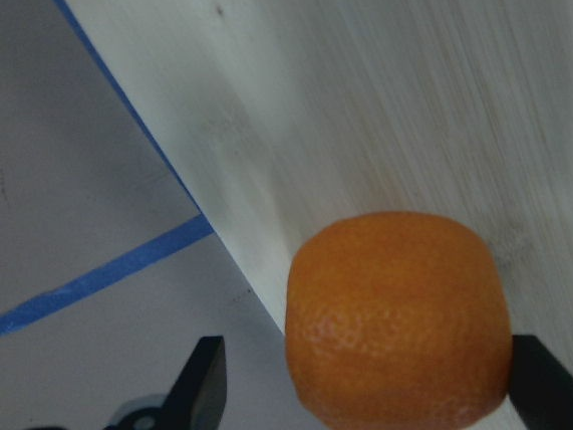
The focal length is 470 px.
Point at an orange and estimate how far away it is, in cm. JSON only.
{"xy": [397, 327], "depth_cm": 12.3}
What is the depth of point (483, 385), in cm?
12.7
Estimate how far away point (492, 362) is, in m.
0.13
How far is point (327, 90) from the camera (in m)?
0.16
